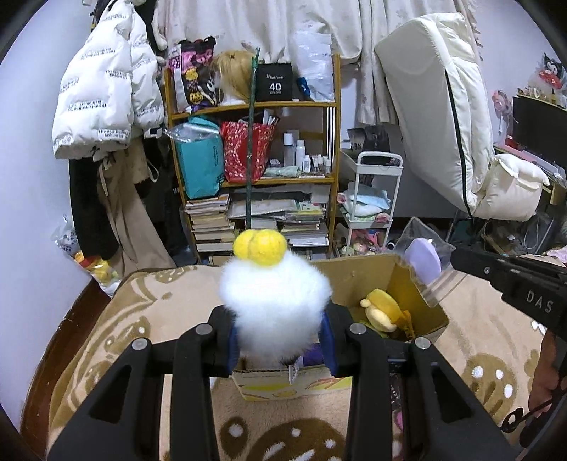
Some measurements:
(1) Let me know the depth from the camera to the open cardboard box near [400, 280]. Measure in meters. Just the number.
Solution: 0.292
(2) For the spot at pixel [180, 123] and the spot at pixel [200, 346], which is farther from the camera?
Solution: spot at pixel [180, 123]
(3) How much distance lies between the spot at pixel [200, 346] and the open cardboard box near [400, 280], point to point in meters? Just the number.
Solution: 0.311
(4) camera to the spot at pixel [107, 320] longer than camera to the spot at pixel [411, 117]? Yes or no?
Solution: no
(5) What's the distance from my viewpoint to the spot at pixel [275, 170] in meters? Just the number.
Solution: 0.931
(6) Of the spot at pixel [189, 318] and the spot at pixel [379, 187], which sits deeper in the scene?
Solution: spot at pixel [379, 187]
